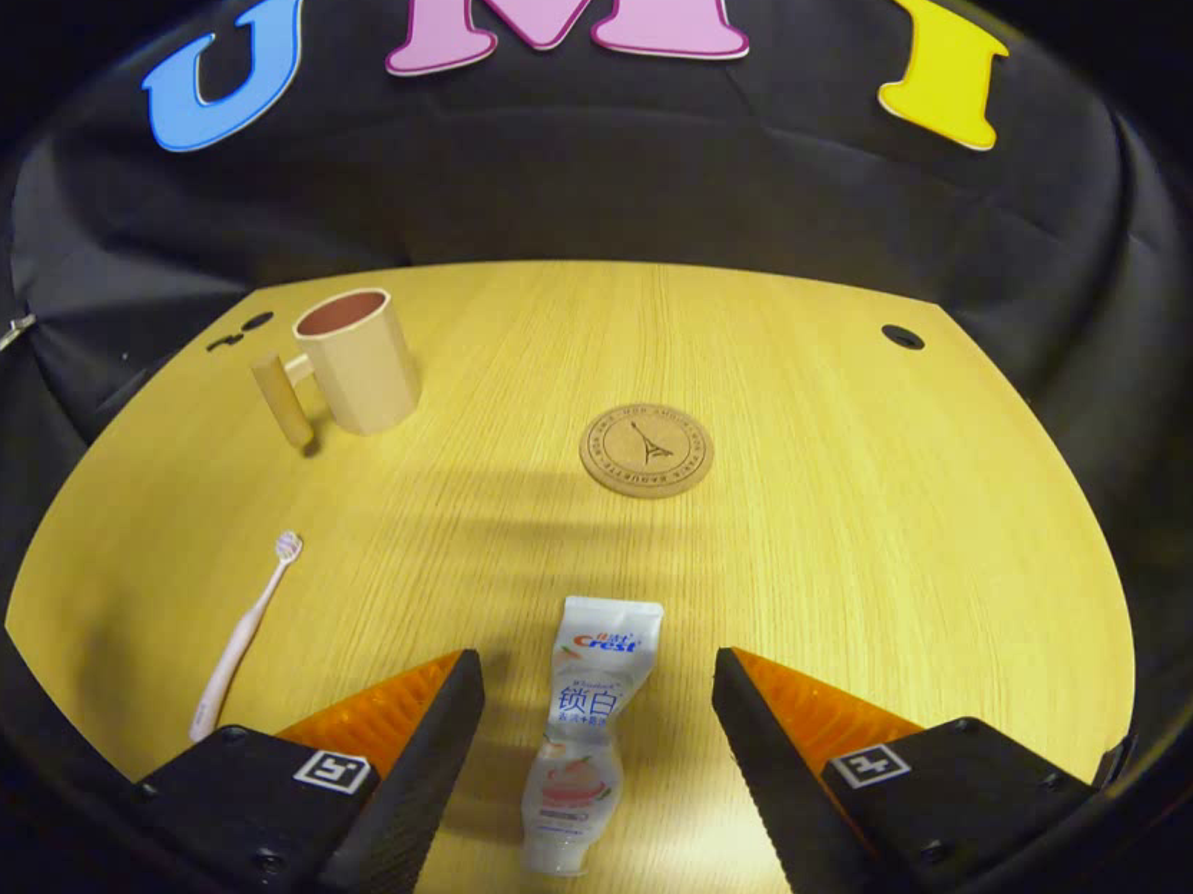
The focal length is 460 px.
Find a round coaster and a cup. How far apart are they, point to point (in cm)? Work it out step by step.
Round coaster: at (642, 439), depth ≈ 32.9 cm
Cup: at (350, 335), depth ≈ 27.5 cm
Difference across the image ≈ 21.7 cm
Depth difference = 32.9 - 27.5 = 5.4 cm
Total distance = √(difference across the image² + depth difference²) = √(21.7² + 5.4²) = 22.4 cm
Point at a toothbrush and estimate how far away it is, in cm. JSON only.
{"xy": [285, 543], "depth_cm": 25.1}
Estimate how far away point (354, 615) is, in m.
0.230
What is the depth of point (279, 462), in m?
0.320
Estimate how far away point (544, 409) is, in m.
0.358
